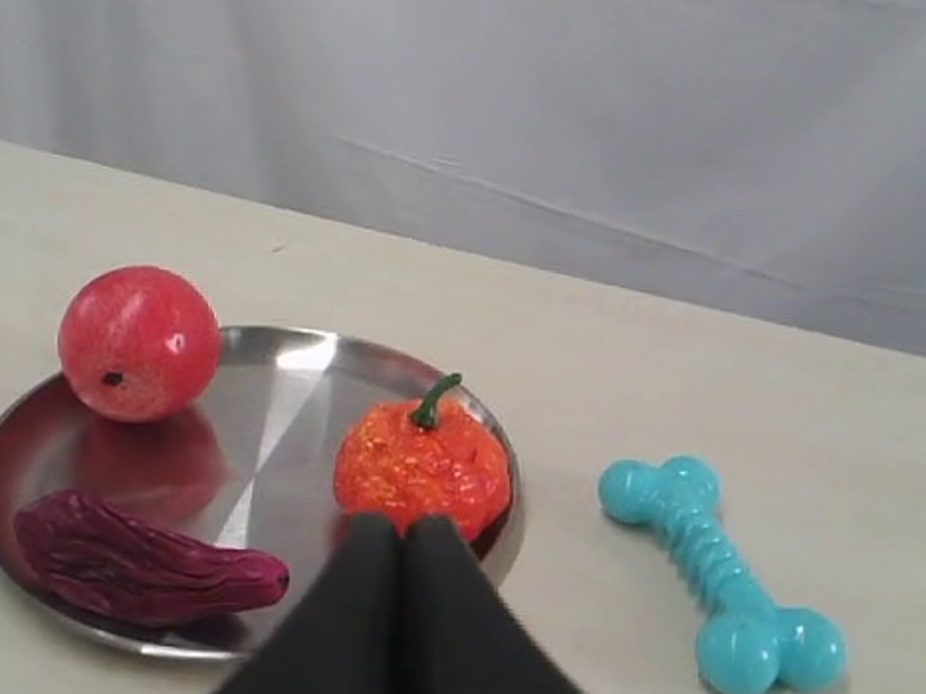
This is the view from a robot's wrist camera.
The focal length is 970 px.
Suppose someone pokes the turquoise bone so it slides left in the picture; does it go toward the centre or away from the centre of the frame?
A) toward the centre
B) away from the centre
Answer:
A
Should a rope on the red apple be pulled leftwards to centre it in the frame?
A) no
B) yes
Answer:
A
Reading the photo left to right like a line of English text, do you come to the turquoise bone before or after the photo's centre?
A) before
B) after
Answer:
B
Compared with the left side of the image, does the right side show less or more of the red apple?
A) more
B) less
Answer:
B
A caption banner slides in from one edge of the photo. From which edge, top or bottom, must it come to cover the red apple before the orange pumpkin-like fruit at <423, 464>?
A) bottom
B) top
Answer:
B
